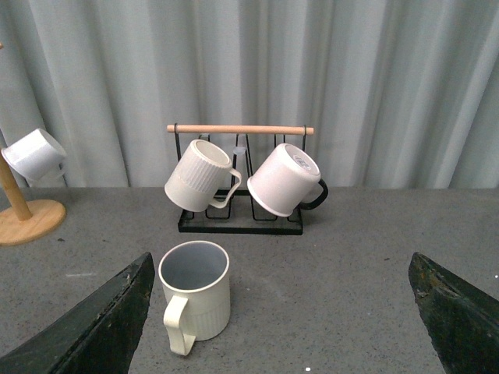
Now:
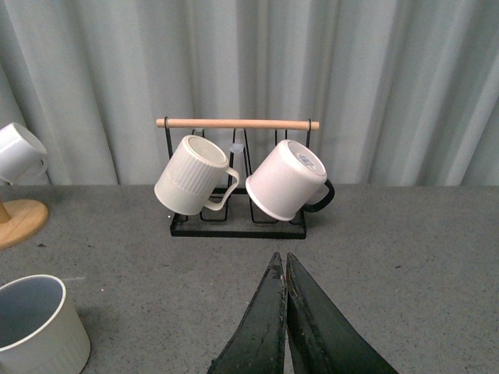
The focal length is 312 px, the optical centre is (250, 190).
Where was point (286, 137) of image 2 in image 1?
[284, 141]
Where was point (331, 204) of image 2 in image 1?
[326, 204]
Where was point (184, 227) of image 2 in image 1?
[190, 224]
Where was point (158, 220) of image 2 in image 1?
[167, 218]
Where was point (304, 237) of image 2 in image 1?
[301, 233]
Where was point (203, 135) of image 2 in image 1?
[208, 139]
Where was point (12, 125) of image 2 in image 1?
[38, 130]
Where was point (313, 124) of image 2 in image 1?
[307, 129]
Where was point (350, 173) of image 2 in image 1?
[345, 176]
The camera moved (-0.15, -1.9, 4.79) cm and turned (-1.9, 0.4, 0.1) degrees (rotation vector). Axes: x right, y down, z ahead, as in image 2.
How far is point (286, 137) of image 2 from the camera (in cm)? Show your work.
Match in image 1: (284, 141)
Lens distortion: small
With the camera's turn undone = (284, 141) rotated by (1.9, -0.4, -0.1) degrees = (282, 130)
Shift in y = 130 - 137 = -7 px, too small to triangulate
Depth ~ 52.1 cm
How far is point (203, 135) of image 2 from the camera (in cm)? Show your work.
Match in image 1: (208, 139)
Lens distortion: small
With the camera's turn undone = (208, 139) rotated by (1.9, -0.4, -0.1) degrees = (205, 128)
Shift in y = 128 - 135 = -7 px, too small to triangulate
Depth ~ 51.3 cm
